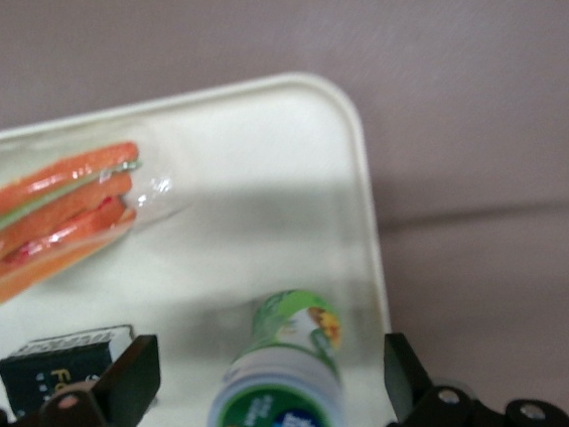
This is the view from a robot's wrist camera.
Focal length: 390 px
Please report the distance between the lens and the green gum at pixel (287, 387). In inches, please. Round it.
approximately 6 in

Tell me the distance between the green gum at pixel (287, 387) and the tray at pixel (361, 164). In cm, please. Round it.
approximately 11 cm

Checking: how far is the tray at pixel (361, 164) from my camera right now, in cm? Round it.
approximately 20 cm

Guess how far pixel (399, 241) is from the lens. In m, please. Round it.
approximately 0.21 m

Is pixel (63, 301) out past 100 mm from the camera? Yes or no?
yes

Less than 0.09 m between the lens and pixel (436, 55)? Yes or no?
no

